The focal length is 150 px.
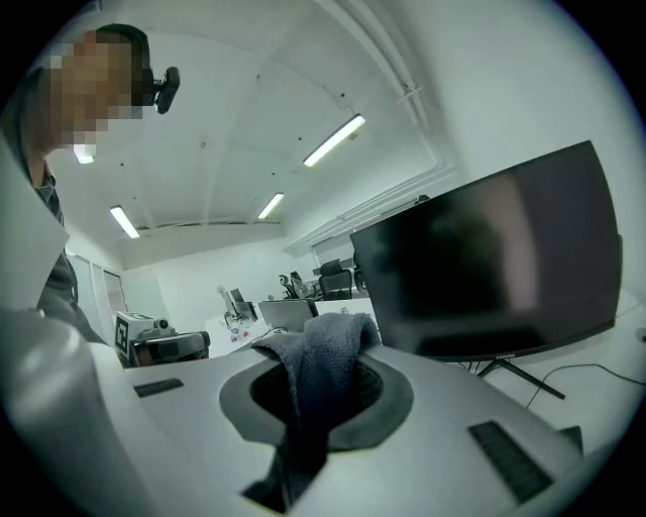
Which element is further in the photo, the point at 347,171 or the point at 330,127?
the point at 347,171

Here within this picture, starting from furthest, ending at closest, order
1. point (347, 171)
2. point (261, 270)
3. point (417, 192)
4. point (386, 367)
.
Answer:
point (261, 270) → point (347, 171) → point (417, 192) → point (386, 367)

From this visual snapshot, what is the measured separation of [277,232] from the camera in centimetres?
448.8

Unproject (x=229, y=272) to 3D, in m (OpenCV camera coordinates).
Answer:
(-2.267, 0.338, 3.360)

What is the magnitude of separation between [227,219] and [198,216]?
727mm

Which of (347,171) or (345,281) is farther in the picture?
(347,171)

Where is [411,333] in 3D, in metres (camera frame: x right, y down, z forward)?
(0.221, 0.190, 0.330)

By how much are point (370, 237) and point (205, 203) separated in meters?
3.609

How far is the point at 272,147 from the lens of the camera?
2101 mm

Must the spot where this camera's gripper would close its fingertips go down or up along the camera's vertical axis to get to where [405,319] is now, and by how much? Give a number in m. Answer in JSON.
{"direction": "down", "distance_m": 0.099}

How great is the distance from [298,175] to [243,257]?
2421 mm

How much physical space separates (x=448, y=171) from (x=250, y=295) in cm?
482.3

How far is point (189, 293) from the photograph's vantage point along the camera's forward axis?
264.6 centimetres

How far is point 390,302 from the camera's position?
359 millimetres

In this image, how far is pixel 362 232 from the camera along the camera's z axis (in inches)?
15.02

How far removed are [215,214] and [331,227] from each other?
111.99 inches

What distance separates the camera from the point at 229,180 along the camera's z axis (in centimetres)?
238.5

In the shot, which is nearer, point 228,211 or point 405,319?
point 405,319

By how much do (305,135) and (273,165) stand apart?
2.612ft

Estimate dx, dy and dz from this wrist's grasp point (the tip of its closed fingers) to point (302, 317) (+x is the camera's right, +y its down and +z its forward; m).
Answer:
(-0.118, 0.303, 0.769)

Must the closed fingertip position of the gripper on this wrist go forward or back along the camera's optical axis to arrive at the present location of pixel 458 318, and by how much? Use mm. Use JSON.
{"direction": "forward", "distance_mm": 144}

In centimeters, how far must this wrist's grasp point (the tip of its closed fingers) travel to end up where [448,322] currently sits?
33.7

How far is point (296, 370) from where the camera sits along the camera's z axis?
0.077 m

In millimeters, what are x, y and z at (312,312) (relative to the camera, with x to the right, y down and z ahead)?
(-59, 298, 808)

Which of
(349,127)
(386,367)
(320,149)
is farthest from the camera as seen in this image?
(320,149)

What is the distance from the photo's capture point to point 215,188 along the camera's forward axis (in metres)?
2.404

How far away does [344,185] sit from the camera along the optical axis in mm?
3027
